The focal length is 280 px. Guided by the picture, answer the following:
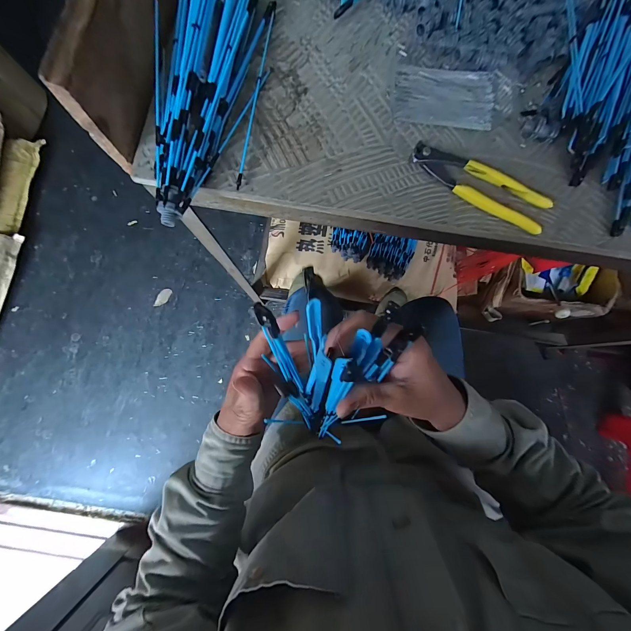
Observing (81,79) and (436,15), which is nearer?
(81,79)

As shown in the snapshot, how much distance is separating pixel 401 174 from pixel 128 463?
1.166 meters

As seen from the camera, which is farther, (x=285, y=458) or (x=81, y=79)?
(x=285, y=458)

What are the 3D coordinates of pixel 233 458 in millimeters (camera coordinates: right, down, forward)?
(-83, 145, 288)

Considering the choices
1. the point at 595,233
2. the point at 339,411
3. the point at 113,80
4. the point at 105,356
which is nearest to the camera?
the point at 339,411

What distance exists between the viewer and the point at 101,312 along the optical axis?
102.1cm

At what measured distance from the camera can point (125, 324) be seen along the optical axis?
1.025m

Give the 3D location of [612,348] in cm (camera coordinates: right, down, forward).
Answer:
(99.1, 11.0, 94.7)

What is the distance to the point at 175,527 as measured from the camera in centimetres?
27.5

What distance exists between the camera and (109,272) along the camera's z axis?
1.062 m

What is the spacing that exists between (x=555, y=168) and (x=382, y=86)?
9.19 inches

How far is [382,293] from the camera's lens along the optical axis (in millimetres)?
928

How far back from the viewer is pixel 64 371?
3.259ft

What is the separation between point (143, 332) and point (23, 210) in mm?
620

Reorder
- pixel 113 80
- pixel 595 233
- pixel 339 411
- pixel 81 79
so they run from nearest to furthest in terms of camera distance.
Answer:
1. pixel 339 411
2. pixel 81 79
3. pixel 113 80
4. pixel 595 233

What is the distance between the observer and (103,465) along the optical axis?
94.7 centimetres

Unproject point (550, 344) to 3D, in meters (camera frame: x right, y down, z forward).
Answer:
(0.787, 0.098, 0.951)

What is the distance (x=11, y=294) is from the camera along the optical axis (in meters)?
0.995

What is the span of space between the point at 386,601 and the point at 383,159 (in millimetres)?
392

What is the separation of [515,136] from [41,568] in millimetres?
2564

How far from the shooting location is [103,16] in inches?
10.18

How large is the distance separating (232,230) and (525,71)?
0.935 metres

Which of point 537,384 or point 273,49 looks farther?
point 537,384
